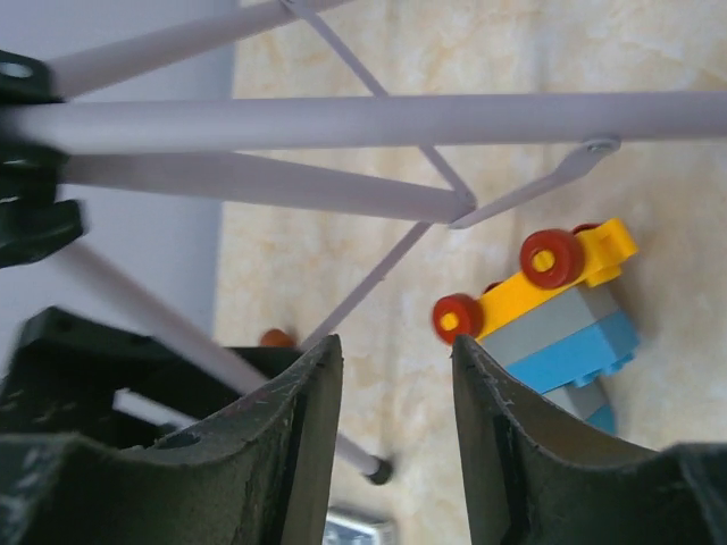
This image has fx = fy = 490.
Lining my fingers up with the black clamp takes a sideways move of 101 millimetres left.
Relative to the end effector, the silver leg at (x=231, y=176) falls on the left.
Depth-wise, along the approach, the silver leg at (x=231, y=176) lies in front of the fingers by 56 millimetres.
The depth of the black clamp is 124 millimetres.
